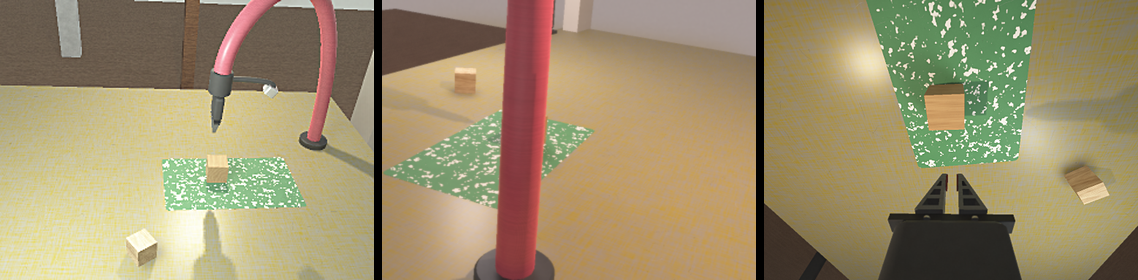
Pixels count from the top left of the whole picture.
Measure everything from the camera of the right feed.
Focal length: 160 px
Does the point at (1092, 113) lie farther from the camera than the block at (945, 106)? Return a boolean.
True
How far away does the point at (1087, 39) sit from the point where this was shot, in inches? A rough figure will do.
Approx. 9 in
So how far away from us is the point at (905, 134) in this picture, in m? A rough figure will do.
Approx. 0.33 m
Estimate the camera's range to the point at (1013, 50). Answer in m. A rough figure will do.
Approx. 0.25 m
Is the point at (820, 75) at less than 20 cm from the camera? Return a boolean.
False
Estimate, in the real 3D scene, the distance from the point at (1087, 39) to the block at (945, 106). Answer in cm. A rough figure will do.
Approx. 23 cm
